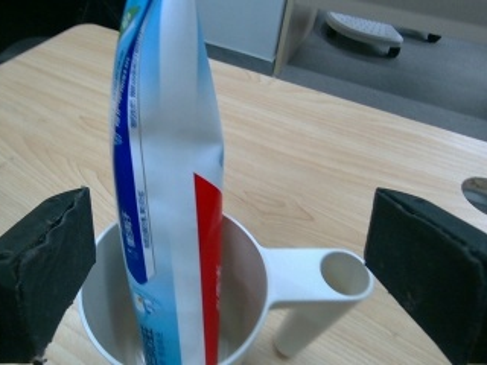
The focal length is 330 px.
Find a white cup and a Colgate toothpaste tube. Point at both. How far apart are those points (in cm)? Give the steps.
White cup: at (311, 280), depth ≈ 12.9 cm
Colgate toothpaste tube: at (165, 120), depth ≈ 10.6 cm
Gap in the image plane ≈ 8.0 cm
Depth gap = 12.9 - 10.6 = 2.3 cm
Total distance = √(gap in the image plane² + depth gap²) = √(8.0² + 2.3²) = 8.3 cm
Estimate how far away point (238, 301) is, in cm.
15.8
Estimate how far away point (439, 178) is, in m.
0.30
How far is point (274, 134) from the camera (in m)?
0.34
